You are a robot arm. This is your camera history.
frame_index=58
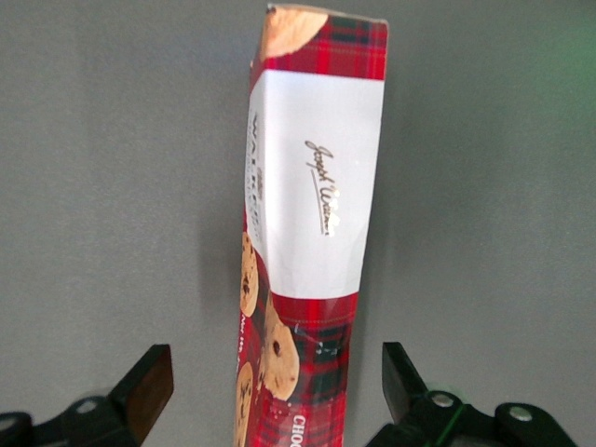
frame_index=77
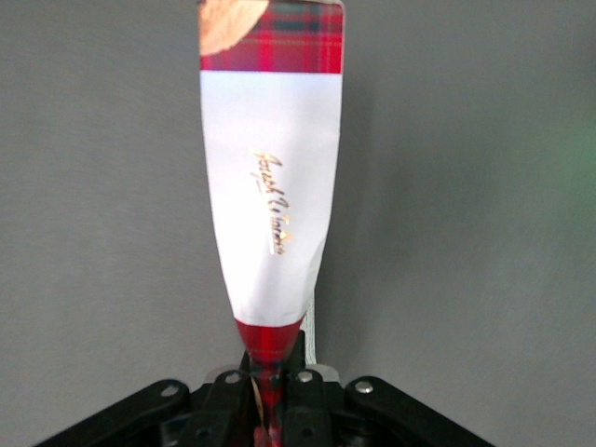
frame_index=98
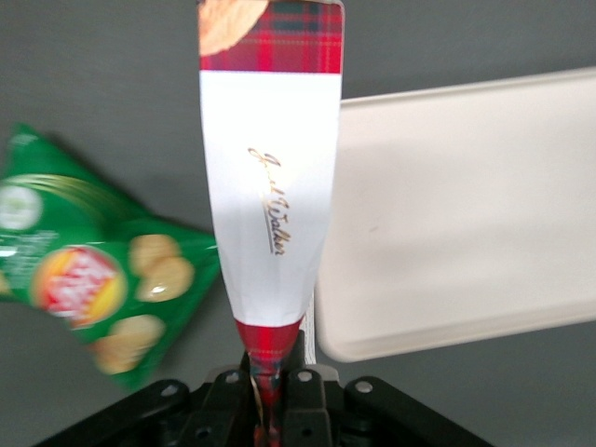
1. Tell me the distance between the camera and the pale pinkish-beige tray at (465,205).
Approximately 0.354m.
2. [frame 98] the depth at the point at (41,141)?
Its depth is about 0.286m.
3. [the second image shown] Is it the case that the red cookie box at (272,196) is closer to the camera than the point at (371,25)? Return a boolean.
True
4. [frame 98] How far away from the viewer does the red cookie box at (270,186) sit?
Roughly 0.106m.
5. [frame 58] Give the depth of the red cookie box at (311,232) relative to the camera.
Its depth is about 0.117m.
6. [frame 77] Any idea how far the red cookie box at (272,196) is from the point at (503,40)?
I get 0.192m.
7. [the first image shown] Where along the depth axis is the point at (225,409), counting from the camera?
0.223m.
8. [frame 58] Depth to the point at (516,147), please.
Roughly 0.216m.
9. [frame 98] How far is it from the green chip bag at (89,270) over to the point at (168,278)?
Straight line: 0.057m.
